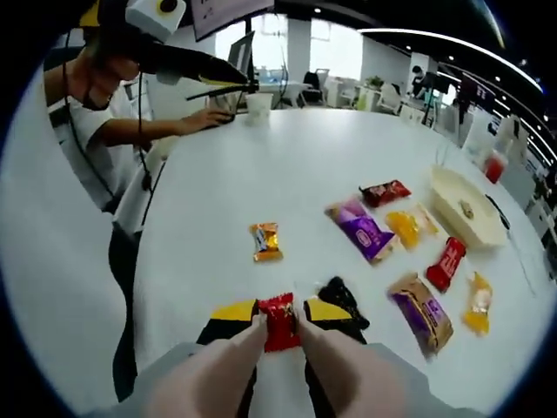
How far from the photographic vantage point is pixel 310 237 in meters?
0.19

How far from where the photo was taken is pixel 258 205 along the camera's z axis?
221 mm

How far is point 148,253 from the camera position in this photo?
16.8cm

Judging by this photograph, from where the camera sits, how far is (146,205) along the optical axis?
1.177 feet

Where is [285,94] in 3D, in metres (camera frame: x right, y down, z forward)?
(0.049, -1.457, 1.868)

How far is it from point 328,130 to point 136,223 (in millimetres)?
518

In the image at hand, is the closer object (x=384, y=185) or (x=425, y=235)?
(x=425, y=235)

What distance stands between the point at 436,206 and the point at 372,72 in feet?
20.17

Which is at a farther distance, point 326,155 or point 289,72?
point 289,72

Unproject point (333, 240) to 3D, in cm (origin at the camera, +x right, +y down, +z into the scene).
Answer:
(5.3, 2.6, 18.3)

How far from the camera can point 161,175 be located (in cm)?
28.7

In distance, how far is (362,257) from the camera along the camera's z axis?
0.550 ft

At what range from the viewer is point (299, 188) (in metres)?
0.25

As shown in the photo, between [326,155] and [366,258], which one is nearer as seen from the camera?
[366,258]

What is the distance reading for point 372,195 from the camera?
21.6 cm

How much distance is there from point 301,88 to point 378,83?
8.122 feet

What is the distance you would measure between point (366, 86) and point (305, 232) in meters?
4.36
